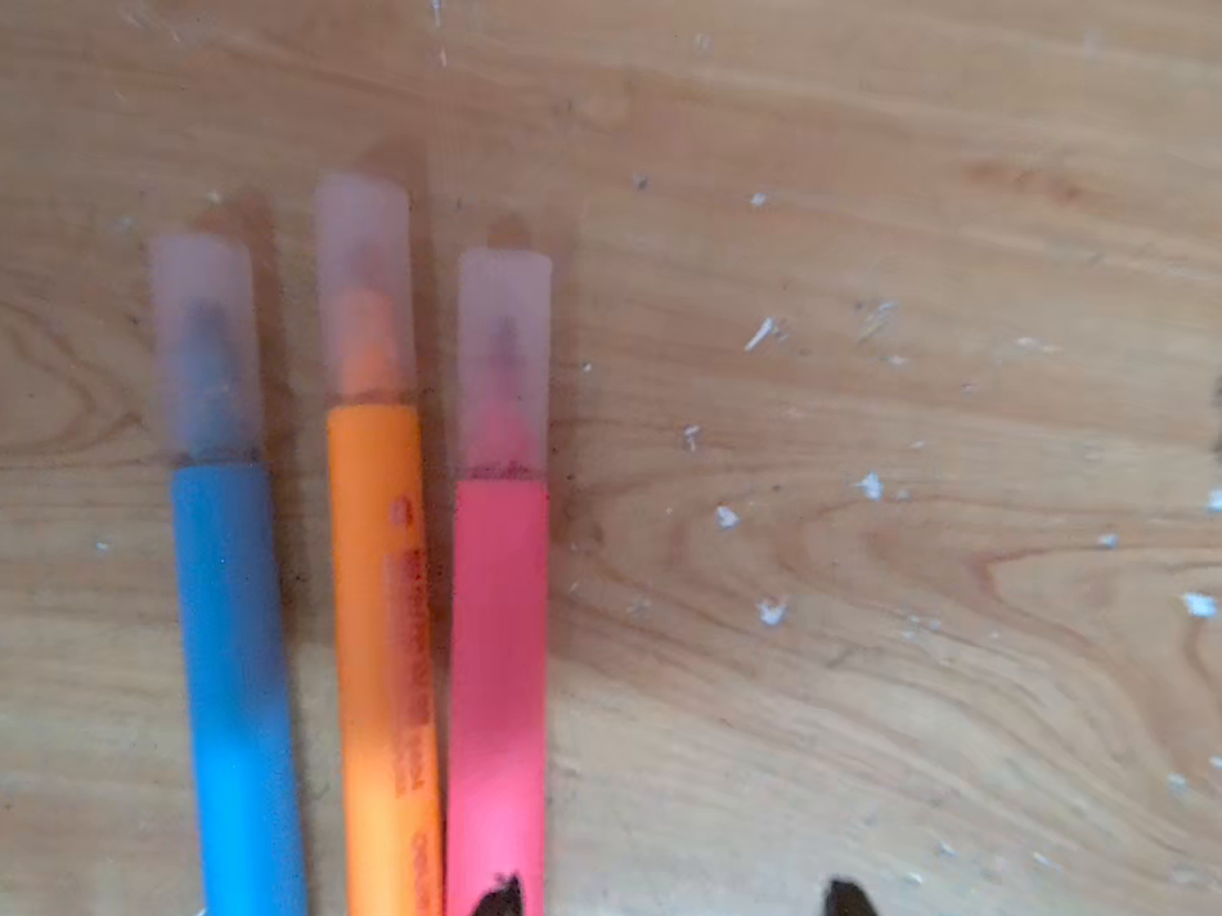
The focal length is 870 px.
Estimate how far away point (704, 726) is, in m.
0.15
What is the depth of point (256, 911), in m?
0.14
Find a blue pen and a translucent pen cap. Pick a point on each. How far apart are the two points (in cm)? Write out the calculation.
Blue pen: pixel (198, 264), depth ≈ 14.5 cm
Translucent pen cap: pixel (507, 281), depth ≈ 15.6 cm
Gap in the image plane ≈ 5.0 cm
Depth gap = 15.6 − 14.5 = 1.1 cm
Distance = √(gap in the image plane² + depth gap²) = √(5.0² + 1.1²) = 5.1 cm
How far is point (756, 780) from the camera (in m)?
0.15
